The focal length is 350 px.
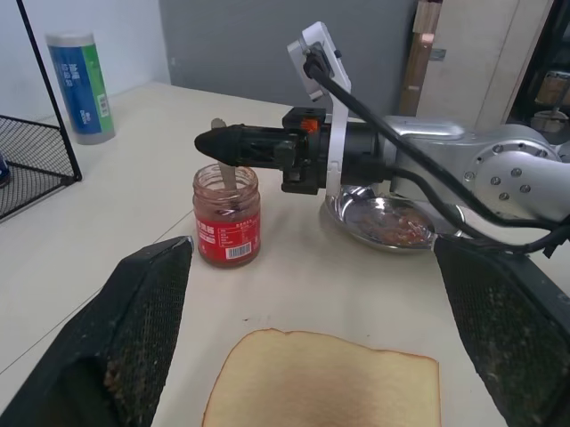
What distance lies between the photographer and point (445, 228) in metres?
0.343

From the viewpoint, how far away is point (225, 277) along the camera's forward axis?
0.301 meters

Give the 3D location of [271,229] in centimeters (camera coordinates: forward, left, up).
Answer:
(35.7, 1.4, -1.1)

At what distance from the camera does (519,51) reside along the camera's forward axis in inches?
27.49

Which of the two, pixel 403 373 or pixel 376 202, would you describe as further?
pixel 376 202

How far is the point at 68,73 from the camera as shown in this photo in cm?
45.3

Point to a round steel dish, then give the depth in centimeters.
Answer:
(383, 221), 36.7 centimeters

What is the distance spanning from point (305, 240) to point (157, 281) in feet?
0.897

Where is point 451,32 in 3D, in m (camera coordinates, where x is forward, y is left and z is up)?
(0.754, -0.360, 0.406)

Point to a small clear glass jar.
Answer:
[227, 218]

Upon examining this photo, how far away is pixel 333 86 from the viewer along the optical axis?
205 millimetres

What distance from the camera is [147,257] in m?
0.077

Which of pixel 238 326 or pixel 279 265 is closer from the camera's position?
pixel 238 326

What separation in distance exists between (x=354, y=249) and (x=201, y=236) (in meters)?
0.142

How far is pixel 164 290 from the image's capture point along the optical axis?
7.8cm

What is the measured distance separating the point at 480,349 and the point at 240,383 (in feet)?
0.541

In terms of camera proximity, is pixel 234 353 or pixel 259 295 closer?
pixel 234 353

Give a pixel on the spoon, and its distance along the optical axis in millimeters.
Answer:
[229,175], 277 millimeters

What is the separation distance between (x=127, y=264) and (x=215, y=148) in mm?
203

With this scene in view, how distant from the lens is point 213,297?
0.282 m
